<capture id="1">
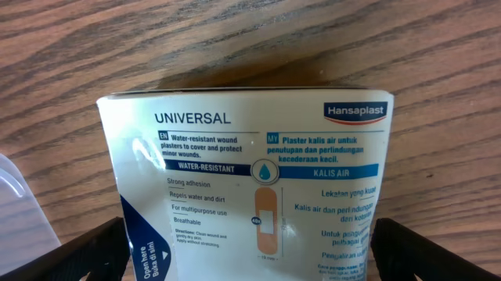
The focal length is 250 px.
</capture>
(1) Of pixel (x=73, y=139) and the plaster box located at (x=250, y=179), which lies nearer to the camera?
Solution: Out of pixel (x=73, y=139) and the plaster box located at (x=250, y=179), closest to the camera is the plaster box located at (x=250, y=179).
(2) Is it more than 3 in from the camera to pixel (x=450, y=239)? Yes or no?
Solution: yes
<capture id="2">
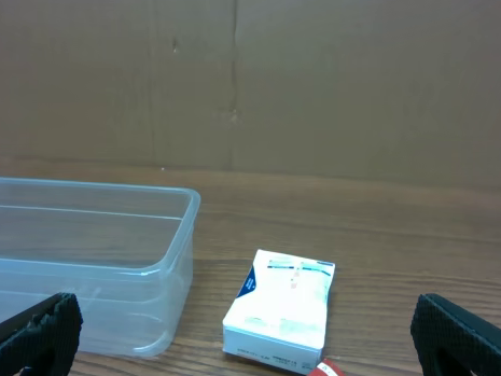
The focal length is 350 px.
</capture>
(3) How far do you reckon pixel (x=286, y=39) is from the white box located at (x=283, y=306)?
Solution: Measured in 3D, the distance from pixel (x=286, y=39) to the white box located at (x=283, y=306) is 16.9 in.
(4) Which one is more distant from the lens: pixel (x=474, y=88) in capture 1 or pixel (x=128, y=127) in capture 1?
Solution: Between pixel (x=474, y=88) in capture 1 and pixel (x=128, y=127) in capture 1, the object deeper in the scene is pixel (x=474, y=88) in capture 1.
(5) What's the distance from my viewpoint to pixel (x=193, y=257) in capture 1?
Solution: Pixel (x=193, y=257) in capture 1 appears at a camera distance of 3.3 in.
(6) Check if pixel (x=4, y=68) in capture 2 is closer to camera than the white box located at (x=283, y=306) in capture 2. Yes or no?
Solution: no
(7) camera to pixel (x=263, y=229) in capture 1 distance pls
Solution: Pixel (x=263, y=229) in capture 1 is at a depth of 3.0 in.
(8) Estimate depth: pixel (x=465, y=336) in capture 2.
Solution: The z-distance from the camera to pixel (x=465, y=336) in capture 2 is 2.9 in.
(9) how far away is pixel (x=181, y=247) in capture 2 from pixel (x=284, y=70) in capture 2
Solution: Pixel (x=181, y=247) in capture 2 lies at a distance from pixel (x=284, y=70) in capture 2 of about 15.8 in.
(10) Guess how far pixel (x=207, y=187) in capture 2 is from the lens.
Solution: The distance between the lens and pixel (x=207, y=187) in capture 2 is 23.3 in.
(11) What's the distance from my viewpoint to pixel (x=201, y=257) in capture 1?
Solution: From the look of it, pixel (x=201, y=257) in capture 1 is 3.3 in from the camera.
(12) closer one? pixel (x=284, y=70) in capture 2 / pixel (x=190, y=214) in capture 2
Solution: In the comparison between pixel (x=284, y=70) in capture 2 and pixel (x=190, y=214) in capture 2, the closer to the camera is pixel (x=190, y=214) in capture 2.
